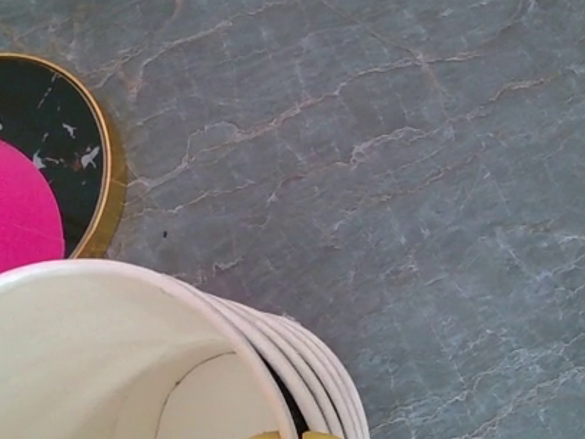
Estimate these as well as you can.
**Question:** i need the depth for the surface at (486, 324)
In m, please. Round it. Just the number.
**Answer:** 0.27

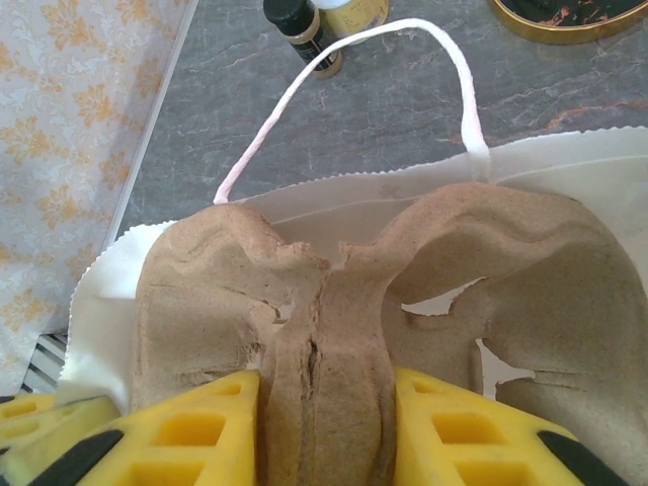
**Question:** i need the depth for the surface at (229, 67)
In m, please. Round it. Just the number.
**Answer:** 0.48

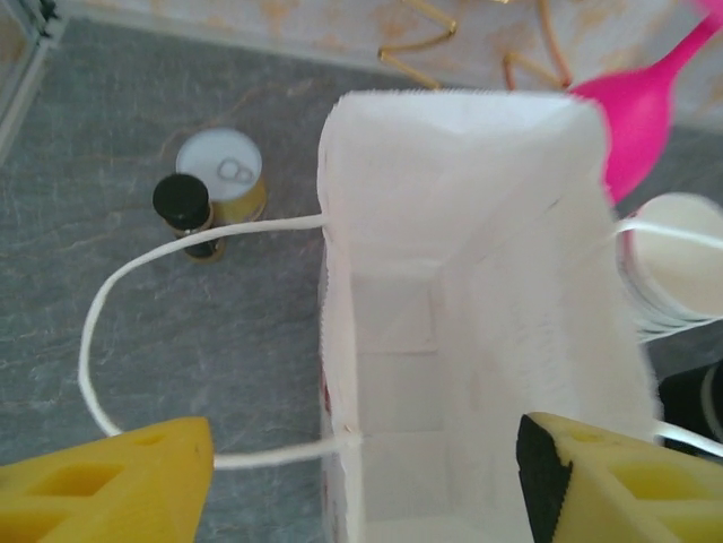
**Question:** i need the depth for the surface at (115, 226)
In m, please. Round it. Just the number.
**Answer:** 0.43

